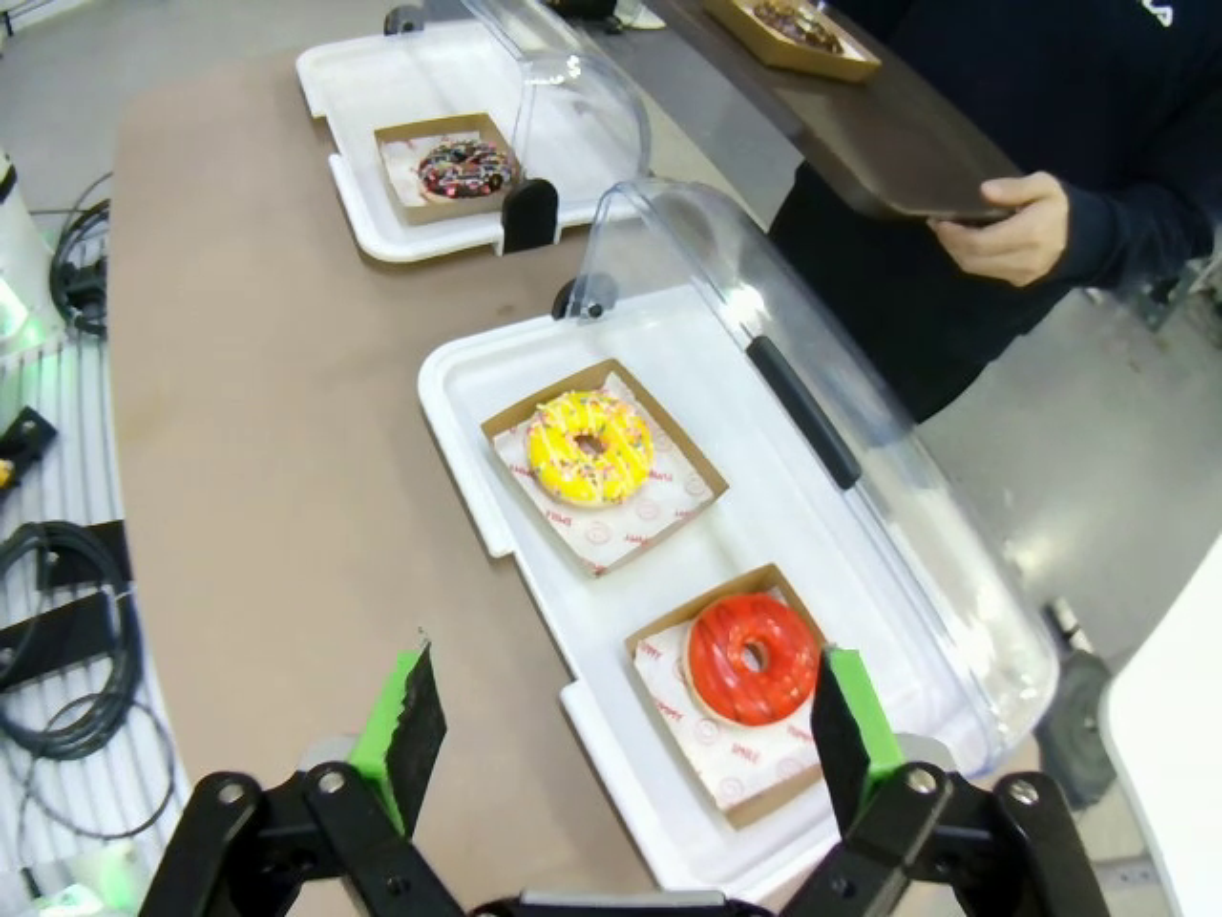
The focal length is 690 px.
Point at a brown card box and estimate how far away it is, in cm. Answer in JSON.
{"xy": [766, 577], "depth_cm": 48.1}
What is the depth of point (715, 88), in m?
2.61
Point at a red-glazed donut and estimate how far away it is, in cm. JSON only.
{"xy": [739, 631], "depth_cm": 45.1}
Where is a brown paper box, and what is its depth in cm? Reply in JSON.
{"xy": [430, 211], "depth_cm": 59.8}
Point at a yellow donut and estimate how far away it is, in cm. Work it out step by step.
Location: (587, 440)
Endpoints: (527, 448), (652, 448)
Apparent size = 652 - 527 = 125 px
Real size ~ 9.4 cm
Distance = focal length * real size / apparent size = 690 * 9.4 / 125 = 51.9 cm
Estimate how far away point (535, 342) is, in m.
0.55
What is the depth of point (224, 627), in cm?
41.5
